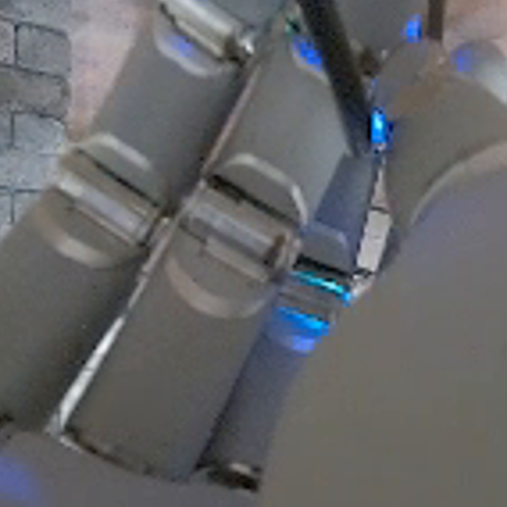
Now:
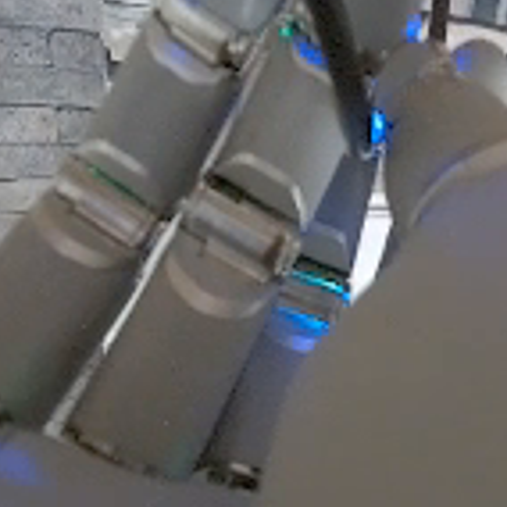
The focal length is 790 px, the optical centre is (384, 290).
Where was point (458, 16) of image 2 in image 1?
hidden
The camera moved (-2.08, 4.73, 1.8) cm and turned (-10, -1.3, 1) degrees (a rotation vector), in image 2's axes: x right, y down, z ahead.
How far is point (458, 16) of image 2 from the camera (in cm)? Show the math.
In image 1: hidden, so can't triangulate
Estimated depth ≈ 41.0 cm
